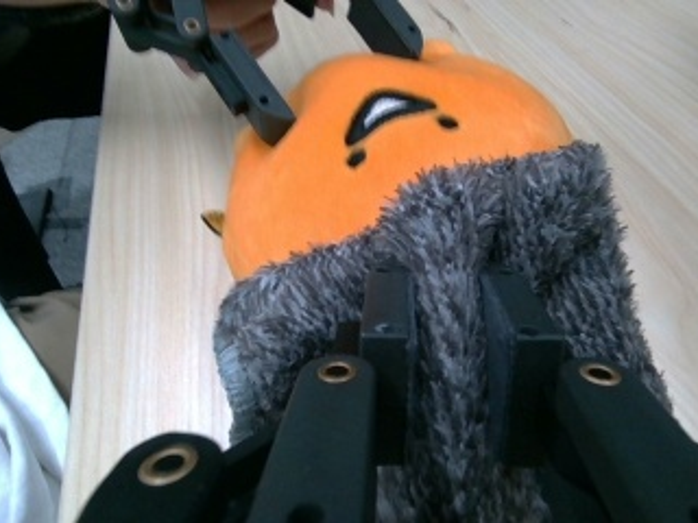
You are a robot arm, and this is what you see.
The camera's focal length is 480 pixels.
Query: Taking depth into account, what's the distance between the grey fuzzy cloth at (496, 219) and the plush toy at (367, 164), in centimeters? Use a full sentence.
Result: As the crow flies, the grey fuzzy cloth at (496, 219) to the plush toy at (367, 164) is 5.6 cm.
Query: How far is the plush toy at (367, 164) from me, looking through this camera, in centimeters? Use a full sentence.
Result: From the viewpoint of this photo, the plush toy at (367, 164) is 13.8 cm away.
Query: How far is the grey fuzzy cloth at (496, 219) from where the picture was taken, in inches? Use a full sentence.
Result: The grey fuzzy cloth at (496, 219) is at a depth of 3.6 in.
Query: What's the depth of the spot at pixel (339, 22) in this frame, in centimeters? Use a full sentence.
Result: In camera coordinates, the spot at pixel (339, 22) has a depth of 39.1 cm.
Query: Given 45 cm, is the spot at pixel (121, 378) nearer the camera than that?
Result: yes
